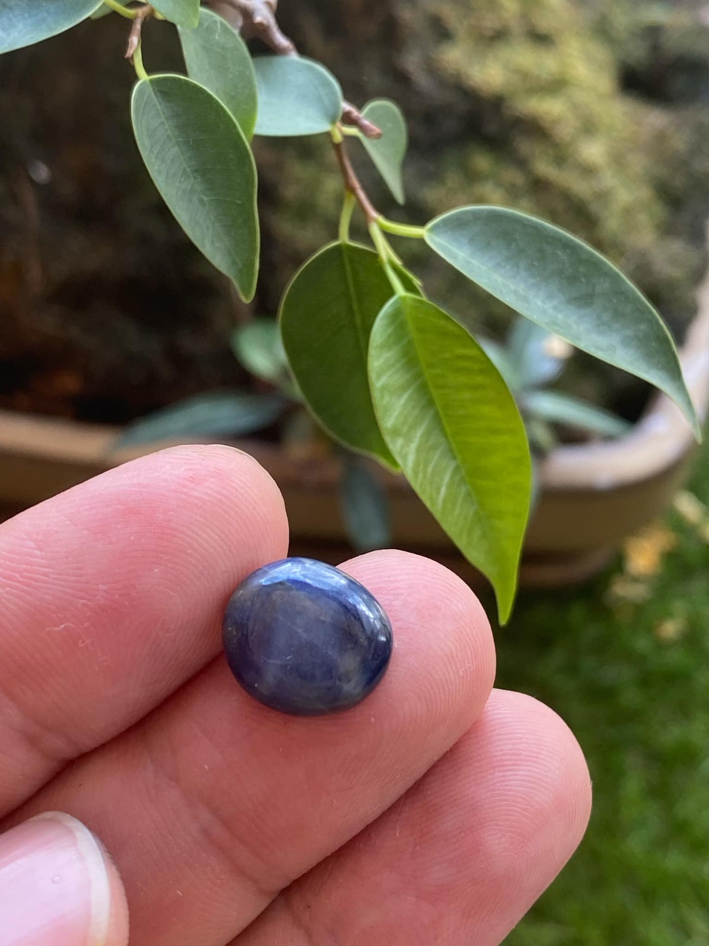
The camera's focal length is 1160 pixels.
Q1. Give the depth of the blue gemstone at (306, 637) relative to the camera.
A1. 103 mm from the camera.

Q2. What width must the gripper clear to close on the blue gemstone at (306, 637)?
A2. Best guess: 13 mm.

